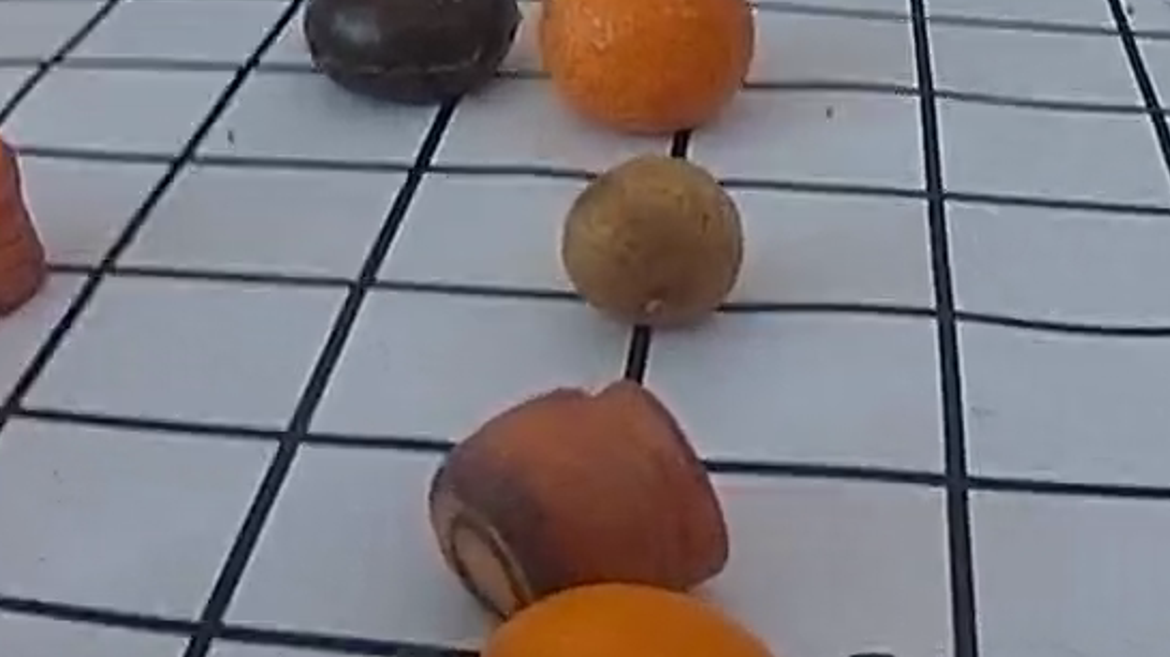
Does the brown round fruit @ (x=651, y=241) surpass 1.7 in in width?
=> no
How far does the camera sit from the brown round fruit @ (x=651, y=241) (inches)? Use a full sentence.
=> From the lens, the brown round fruit @ (x=651, y=241) is about 9.4 in away.
